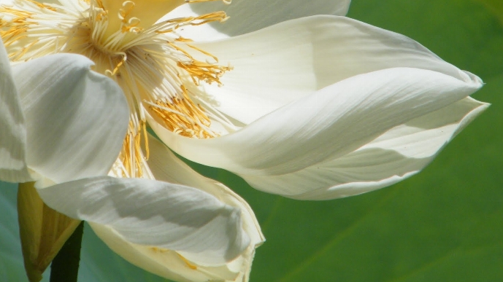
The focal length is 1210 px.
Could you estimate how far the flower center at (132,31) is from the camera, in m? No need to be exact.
0.38 m
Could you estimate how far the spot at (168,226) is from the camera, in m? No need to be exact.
0.31 m
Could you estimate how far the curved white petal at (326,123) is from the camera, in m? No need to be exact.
0.33 m
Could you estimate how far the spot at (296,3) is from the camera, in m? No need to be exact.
0.40 m
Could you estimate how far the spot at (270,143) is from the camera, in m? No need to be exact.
0.33 m
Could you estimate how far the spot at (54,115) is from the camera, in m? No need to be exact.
0.31 m
